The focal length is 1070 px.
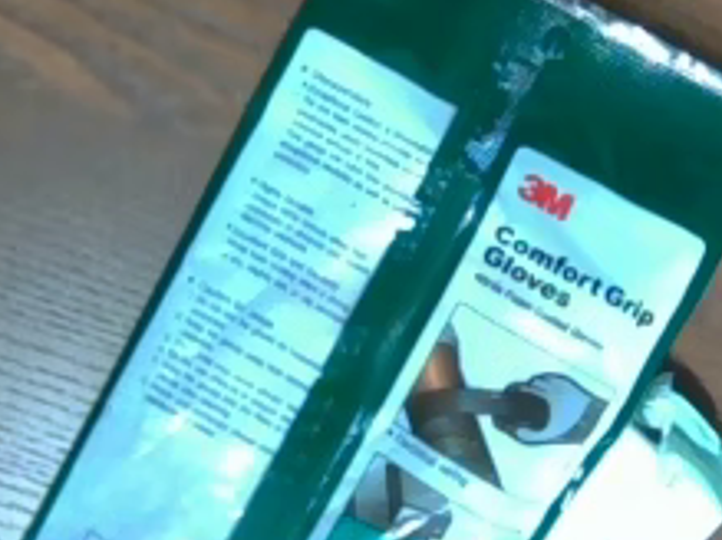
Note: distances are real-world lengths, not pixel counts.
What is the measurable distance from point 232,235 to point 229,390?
0.044 metres

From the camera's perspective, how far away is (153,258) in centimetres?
32.1

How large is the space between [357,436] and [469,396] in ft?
0.109

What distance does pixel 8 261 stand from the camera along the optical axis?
319 mm

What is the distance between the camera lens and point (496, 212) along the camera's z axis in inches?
11.66

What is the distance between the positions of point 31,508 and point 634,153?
206mm

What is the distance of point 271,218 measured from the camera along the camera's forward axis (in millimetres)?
309

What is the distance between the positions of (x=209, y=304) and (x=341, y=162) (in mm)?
56

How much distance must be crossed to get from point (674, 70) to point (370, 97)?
0.086m

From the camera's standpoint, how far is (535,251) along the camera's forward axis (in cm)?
29.5

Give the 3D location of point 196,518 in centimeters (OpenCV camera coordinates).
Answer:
(-4.7, 7.0, 31.5)

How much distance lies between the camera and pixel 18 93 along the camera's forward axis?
0.312m

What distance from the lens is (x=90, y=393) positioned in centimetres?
32.6

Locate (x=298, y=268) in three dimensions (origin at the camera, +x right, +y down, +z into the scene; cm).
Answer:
(-1.8, -0.1, 30.8)

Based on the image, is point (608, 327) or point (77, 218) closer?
point (608, 327)

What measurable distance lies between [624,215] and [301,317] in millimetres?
95

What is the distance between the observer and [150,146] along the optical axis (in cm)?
31.6

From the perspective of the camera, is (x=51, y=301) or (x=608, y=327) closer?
(x=608, y=327)

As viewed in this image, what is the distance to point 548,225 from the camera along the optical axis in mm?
295

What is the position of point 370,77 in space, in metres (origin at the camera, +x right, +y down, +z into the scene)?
(0.003, -0.055, 0.302)
